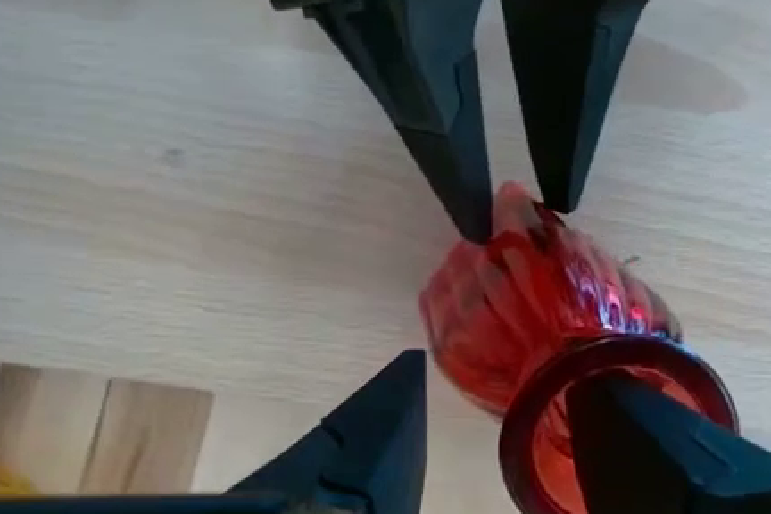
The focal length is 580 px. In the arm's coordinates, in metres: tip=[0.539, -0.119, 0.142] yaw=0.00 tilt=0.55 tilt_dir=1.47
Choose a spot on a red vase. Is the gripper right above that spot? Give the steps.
Red vase: pixel (543, 318)
Spot straight below the gripper: (477, 375)
Offset right in the picture: about 0.014 m
Offset up in the picture: about 0.012 m
Picture right, in the arm's axes = (cos(yaw), sin(yaw)) = (cos(0.00), sin(0.00)) = (1.000, 0.000)
Picture up, in the arm's axes = (-sin(yaw), cos(yaw)) = (0.000, 1.000)
Move = offset right * picture right + offset up * picture up = 0.014 * (1.000, 0.000) + 0.012 * (0.000, 1.000) = (0.014, 0.012) m
Target = tip + move = (0.539, -0.119) + (0.014, 0.012) = (0.553, -0.107) m
Length of the move = sqrt(0.014^2 + 0.012^2) = 0.018 m
Lined up (within 0.02 m)? 0.018 < 0.02, so yes
